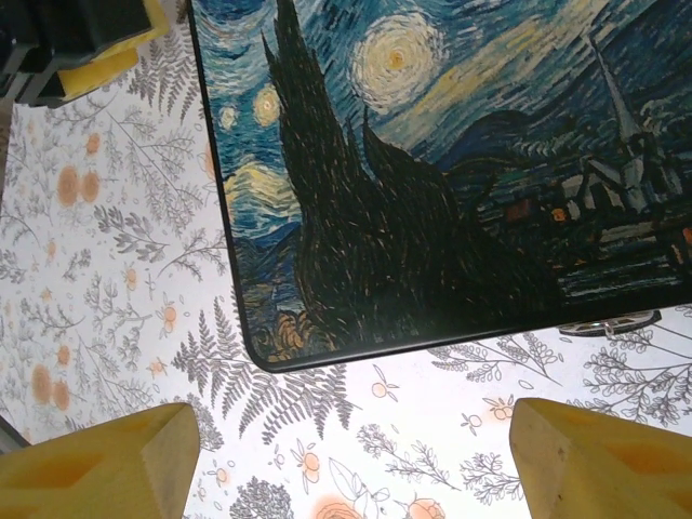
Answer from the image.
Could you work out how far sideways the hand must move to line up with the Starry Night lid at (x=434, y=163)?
Right: 1.0 inches
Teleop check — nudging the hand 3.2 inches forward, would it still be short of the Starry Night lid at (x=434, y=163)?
No
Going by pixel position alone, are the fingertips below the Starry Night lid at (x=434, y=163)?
Yes
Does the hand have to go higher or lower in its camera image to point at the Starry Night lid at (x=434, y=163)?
Up
